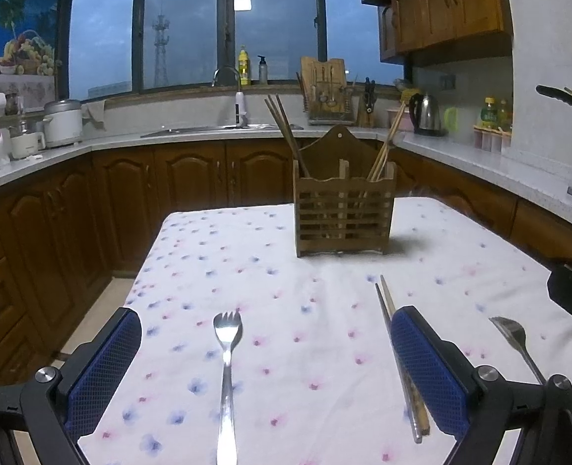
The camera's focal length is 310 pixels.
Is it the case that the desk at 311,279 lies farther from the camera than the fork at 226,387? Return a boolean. true
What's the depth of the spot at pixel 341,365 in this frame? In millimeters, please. 261
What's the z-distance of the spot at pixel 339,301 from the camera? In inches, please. 14
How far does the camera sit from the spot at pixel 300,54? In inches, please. 72
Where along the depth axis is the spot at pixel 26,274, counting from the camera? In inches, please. 32
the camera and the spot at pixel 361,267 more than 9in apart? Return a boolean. true
